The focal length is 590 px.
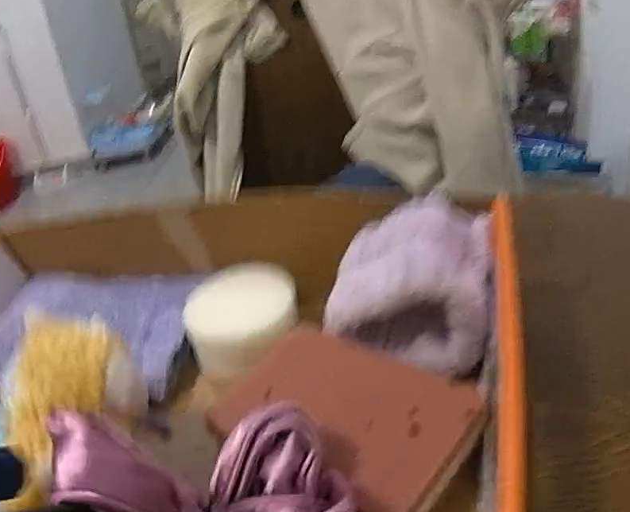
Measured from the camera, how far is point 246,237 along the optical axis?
0.326m

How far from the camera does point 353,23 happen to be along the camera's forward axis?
0.841 metres

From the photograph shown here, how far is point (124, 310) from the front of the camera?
0.331 m

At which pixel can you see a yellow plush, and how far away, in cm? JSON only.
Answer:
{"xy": [59, 368], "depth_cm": 21.1}

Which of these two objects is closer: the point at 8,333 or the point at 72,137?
the point at 8,333

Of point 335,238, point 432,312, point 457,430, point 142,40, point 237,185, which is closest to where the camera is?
point 457,430

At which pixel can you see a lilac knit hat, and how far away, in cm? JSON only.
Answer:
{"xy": [421, 288], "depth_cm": 24.3}

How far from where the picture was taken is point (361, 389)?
0.239 metres

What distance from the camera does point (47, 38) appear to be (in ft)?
7.695

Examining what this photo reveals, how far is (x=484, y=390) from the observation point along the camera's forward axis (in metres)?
0.227

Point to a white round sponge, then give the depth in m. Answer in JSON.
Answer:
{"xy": [242, 312], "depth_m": 0.294}

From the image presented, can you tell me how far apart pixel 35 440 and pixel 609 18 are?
1.527 meters

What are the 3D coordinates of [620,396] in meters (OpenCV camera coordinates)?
(0.148, 0.063, 0.254)

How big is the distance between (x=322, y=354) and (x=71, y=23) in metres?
2.799

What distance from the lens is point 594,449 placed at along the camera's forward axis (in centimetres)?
23.2

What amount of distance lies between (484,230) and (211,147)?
2.409 ft

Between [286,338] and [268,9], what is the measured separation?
2.413ft

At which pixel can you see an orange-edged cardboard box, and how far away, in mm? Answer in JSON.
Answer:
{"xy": [506, 376], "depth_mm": 186}

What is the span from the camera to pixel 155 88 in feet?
11.529

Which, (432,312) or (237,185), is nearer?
(432,312)

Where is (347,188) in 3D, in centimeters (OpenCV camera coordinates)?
(4.4, -9.5, 82.2)

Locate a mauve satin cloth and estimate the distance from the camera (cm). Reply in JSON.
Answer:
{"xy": [278, 479], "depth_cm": 18.9}
